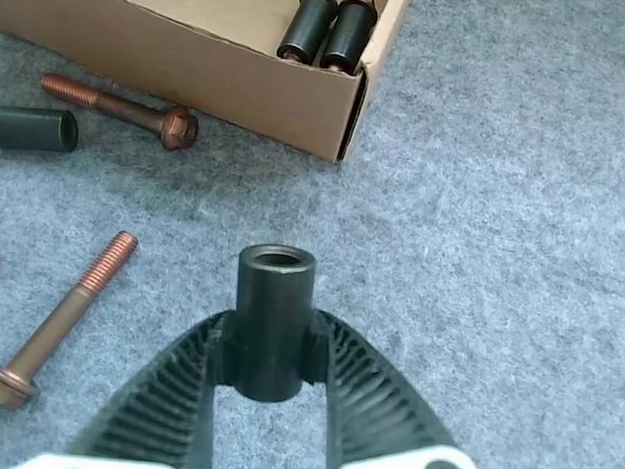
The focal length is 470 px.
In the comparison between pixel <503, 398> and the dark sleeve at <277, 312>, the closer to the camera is the dark sleeve at <277, 312>.
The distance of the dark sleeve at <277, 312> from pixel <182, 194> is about 4.9 inches.
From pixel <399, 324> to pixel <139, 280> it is 4.5 inches.
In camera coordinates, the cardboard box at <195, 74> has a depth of 7.7 inches.
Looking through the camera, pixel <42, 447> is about 6.9 inches away.
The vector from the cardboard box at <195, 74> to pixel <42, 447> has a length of 6.1 inches.
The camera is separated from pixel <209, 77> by 7.6 inches.
